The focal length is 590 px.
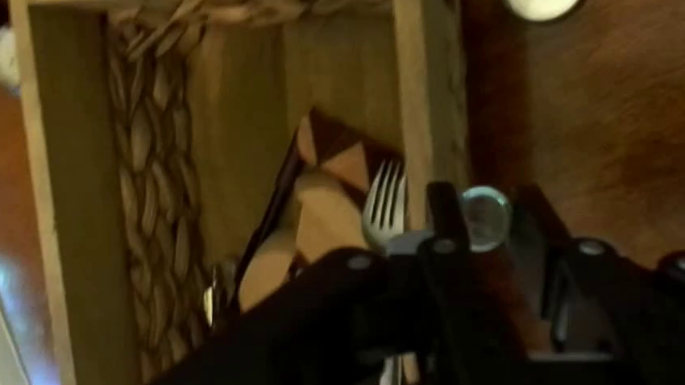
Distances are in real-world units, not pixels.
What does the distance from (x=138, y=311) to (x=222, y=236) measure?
2.73 inches

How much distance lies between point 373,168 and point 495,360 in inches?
9.75

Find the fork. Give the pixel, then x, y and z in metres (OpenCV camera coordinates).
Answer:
(384, 204), at (0.023, 0.006, 0.322)

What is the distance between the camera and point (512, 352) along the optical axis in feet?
0.290

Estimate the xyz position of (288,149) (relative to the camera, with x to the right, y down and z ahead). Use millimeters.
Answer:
(-33, -27, 365)

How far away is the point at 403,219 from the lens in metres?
0.317

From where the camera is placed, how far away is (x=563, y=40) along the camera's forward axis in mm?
305

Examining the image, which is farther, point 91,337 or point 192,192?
point 192,192

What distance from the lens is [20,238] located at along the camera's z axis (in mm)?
524

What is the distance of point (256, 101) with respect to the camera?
36.7cm

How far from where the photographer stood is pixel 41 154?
0.936 ft

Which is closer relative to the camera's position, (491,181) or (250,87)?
(491,181)

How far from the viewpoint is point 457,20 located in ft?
0.974

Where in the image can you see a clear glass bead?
(488, 218)

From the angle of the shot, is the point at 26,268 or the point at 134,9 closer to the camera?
the point at 134,9

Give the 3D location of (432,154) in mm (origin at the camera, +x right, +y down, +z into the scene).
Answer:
(34, -15, 221)

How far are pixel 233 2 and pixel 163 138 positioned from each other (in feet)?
0.342

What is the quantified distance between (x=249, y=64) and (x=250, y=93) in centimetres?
1.7

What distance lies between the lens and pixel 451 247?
12.7 centimetres
